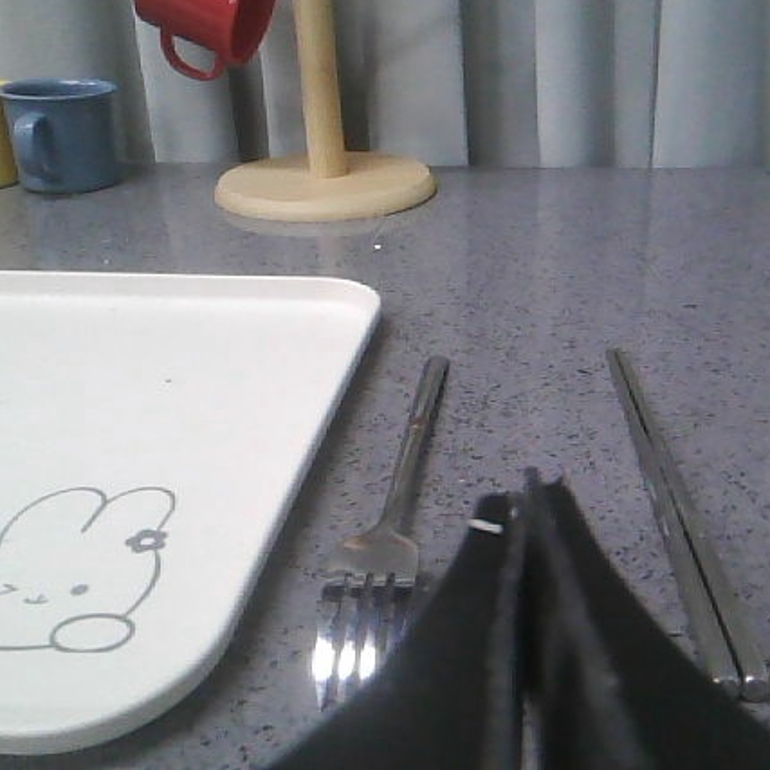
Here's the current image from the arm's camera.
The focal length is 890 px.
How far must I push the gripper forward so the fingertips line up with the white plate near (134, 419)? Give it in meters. 0.199 m
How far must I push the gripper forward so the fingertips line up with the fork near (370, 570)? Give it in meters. 0.104 m
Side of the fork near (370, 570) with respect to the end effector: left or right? Left
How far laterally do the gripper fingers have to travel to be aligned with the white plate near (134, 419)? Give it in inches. Left by 5.7 in
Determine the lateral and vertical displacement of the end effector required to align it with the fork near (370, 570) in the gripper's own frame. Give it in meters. Left by 0.042 m, down by 0.079 m
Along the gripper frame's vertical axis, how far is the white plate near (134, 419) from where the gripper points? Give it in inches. Down by 3.2 in
